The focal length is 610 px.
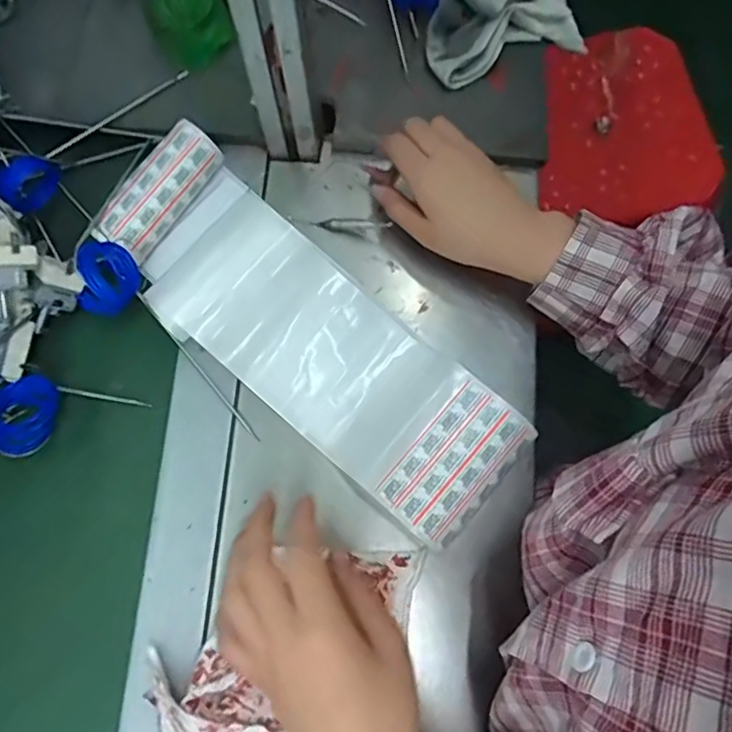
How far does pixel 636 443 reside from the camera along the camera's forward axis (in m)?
0.276

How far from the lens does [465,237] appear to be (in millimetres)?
422

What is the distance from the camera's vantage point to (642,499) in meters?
0.277

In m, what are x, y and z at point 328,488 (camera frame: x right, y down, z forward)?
(-0.027, 0.086, 0.423)

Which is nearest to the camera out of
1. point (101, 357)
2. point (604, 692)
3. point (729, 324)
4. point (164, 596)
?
point (604, 692)

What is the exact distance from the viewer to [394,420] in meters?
0.449

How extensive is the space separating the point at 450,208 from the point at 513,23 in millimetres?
203

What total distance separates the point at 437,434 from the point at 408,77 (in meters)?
0.293

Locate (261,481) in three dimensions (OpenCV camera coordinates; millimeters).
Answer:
(-74, 82, 431)

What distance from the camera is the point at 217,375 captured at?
1.446ft

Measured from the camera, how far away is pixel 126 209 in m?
0.454

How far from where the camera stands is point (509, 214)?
1.382 ft

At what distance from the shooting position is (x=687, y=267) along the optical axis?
390 mm

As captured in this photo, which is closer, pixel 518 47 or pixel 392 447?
pixel 392 447

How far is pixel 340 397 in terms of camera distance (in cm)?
45.1

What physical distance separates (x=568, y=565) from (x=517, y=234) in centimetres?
22.3

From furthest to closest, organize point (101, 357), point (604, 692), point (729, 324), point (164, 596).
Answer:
1. point (101, 357)
2. point (164, 596)
3. point (729, 324)
4. point (604, 692)

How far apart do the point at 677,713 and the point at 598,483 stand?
3.74 inches

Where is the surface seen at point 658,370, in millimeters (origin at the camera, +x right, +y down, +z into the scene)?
(201, 3, 417)

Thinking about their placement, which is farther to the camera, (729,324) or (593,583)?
(729,324)

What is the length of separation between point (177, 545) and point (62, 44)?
0.432 metres

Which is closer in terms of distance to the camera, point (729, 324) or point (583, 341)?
point (729, 324)

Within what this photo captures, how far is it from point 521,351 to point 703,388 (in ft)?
0.521
